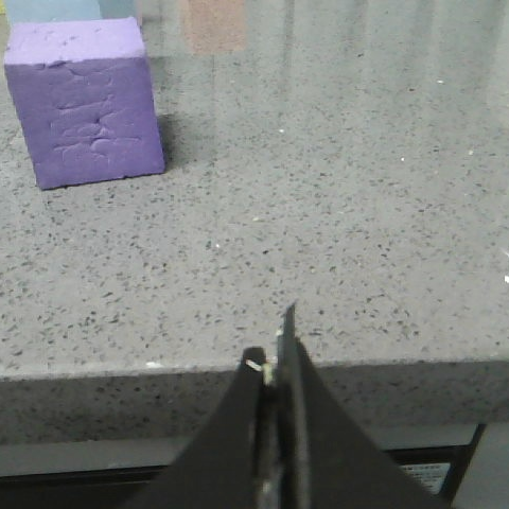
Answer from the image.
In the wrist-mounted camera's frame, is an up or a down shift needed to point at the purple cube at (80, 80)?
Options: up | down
up
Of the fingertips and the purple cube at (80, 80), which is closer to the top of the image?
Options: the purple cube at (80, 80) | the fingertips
the purple cube at (80, 80)
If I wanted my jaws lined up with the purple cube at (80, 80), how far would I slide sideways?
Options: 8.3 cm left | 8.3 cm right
8.3 cm left
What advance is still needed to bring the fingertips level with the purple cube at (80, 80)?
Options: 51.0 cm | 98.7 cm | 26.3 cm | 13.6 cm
13.6 cm
